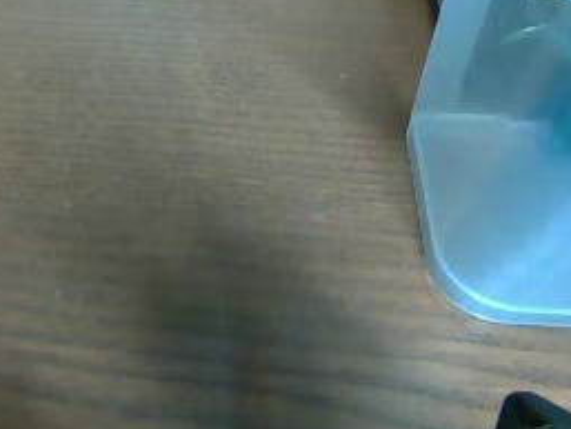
Operator: What's the depth to the surface at (252,172)?
Robot: It's roughly 0.242 m from the lens.
Operator: what is distance of the surface at (412,270) to the camera
Robot: Roughly 0.233 m from the viewpoint.
Operator: Let me know the depth of the surface at (256,103).
Robot: 0.258 m.
Operator: Need depth of the surface at (456,243) from the camera.
Robot: About 0.233 m from the camera.
Operator: Determine whether the surface at (349,367) is located at a distance greater than 0.5 m from the camera. Write 1 for yes and 0 for no.
Robot: 0
Operator: What distance separates the surface at (403,214) from the camera?
Robot: Approximately 0.243 m.
Operator: how far away is the surface at (332,256) from the camera in this shot
Robot: Looks like 0.231 m.
